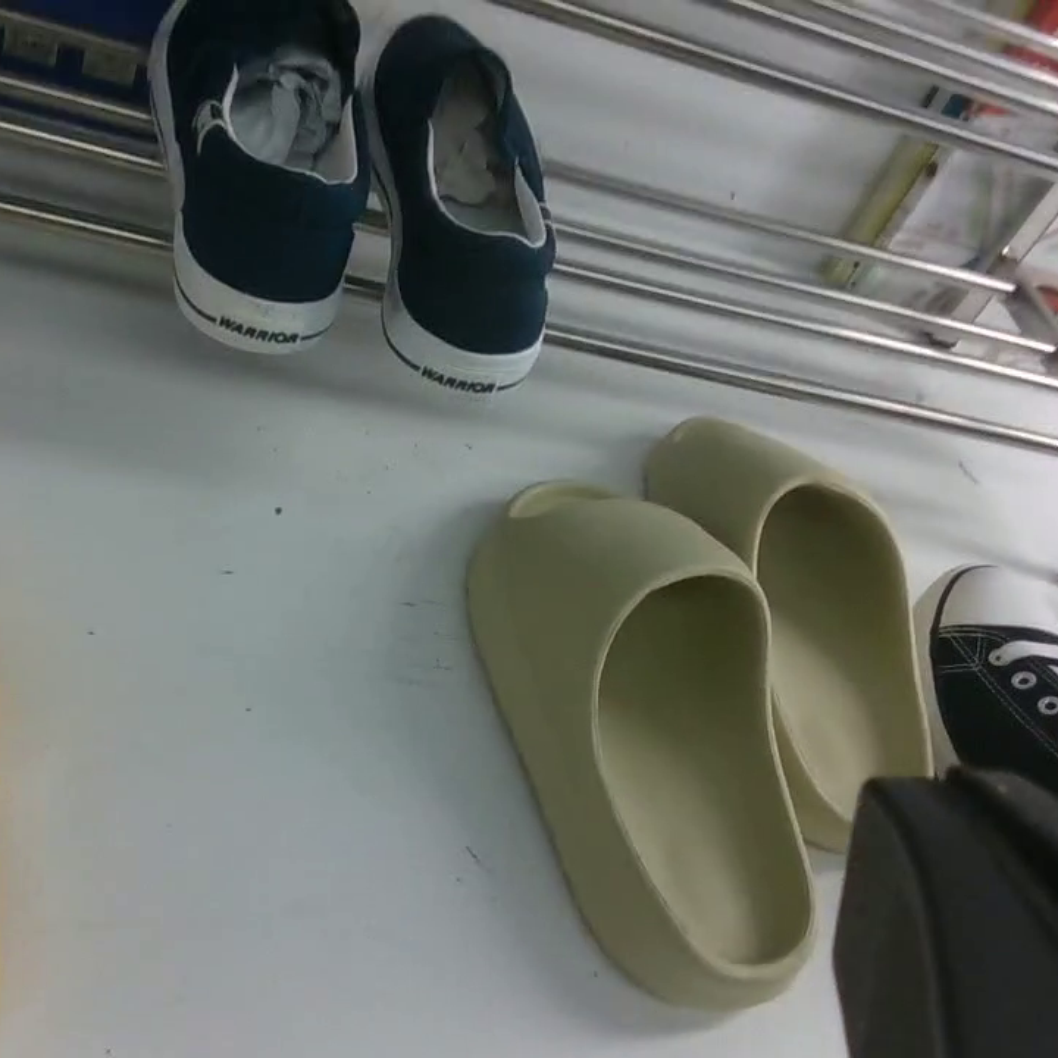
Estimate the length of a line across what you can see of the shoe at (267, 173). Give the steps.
Actual size ≈ 7.7 cm
Opposite edges: (170, 180), (368, 167)
Apparent size = √((368 - 170)² + (180 - 167)²) = 198 px
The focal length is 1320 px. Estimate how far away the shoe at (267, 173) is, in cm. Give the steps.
Depth = focal length × actual size / apparent size = 1320 × 7.7 / 198 = 51.3 cm
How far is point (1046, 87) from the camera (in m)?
0.61
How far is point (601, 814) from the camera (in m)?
0.47
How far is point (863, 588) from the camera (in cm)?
59.1
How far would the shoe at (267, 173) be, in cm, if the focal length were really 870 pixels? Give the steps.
Depth = focal length × actual size / apparent size = 870 × 7.7 / 198 = 33.8 cm
